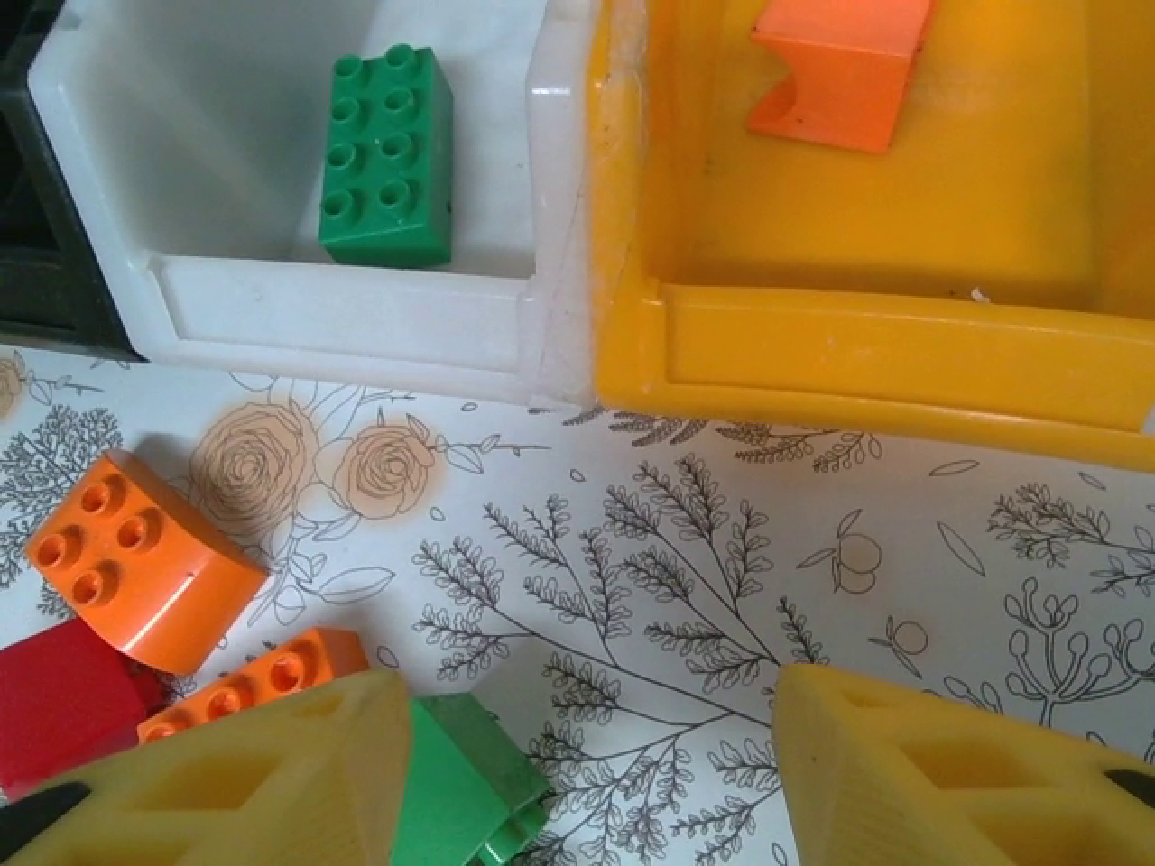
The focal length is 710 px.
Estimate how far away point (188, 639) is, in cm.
17.5
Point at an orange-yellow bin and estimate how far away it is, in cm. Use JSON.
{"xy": [867, 343], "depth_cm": 13.0}
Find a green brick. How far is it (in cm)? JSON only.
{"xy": [473, 776], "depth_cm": 13.0}
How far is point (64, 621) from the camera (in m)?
0.19
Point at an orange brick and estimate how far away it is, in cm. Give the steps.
Pixel: (134, 563)
Edge pixels: (64, 501), (222, 635)
Size in pixels = sqrt((222 - 64)^2 + (635 - 501)^2) = 207 px
Physical size: about 5.5 cm
Depth = focal length * physical size / size in pixels = 710 * 5.5 / 207 = 18.9 cm
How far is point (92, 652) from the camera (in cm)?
17.1
